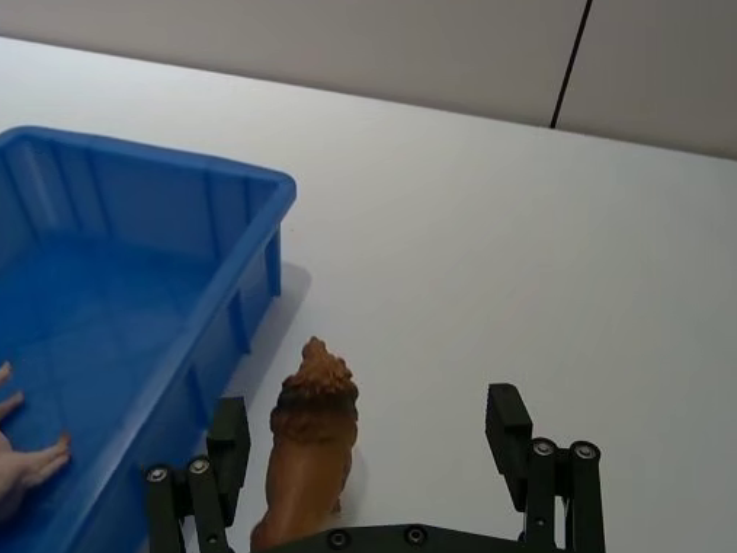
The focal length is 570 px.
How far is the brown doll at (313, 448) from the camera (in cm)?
21.8
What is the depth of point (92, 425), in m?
0.27
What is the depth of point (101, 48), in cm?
60.1
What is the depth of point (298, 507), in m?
0.20
